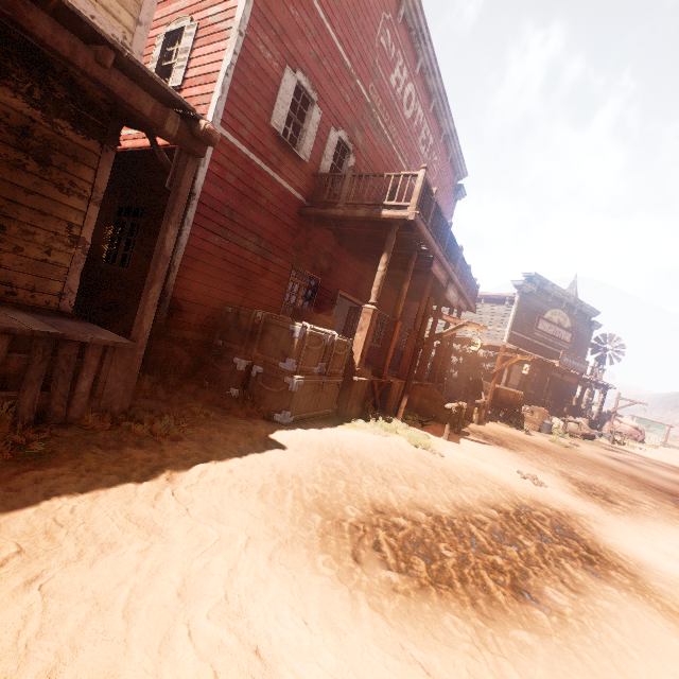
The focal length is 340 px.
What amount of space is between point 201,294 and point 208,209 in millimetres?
1713

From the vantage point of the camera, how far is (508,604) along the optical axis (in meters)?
2.81

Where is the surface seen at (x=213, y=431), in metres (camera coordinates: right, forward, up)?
(-1.75, 4.72, -1.28)

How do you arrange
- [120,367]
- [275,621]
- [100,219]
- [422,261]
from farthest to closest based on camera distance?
[422,261] → [100,219] → [120,367] → [275,621]

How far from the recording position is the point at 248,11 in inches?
256

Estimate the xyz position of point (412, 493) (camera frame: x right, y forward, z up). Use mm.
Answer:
(968, 4523, -2057)

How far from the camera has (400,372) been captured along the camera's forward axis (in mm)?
11109

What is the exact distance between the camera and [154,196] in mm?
7047

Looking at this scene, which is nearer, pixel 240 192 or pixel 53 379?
pixel 53 379

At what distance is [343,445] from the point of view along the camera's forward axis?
583 cm

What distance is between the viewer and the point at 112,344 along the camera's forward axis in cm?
389

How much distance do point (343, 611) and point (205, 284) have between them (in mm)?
6397

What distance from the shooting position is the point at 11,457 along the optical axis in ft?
9.46

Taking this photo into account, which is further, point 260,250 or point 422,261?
point 422,261

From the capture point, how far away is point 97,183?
198 inches

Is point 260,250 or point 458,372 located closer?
point 260,250

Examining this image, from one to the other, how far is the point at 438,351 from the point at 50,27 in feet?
45.5

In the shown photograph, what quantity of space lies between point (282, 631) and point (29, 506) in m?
1.99

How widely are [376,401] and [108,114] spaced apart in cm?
784

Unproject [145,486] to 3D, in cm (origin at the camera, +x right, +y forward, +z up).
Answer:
(-171, 300, -130)

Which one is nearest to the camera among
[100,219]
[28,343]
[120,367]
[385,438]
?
[28,343]

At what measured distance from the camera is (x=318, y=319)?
9.26 meters

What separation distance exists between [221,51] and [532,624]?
9550 mm
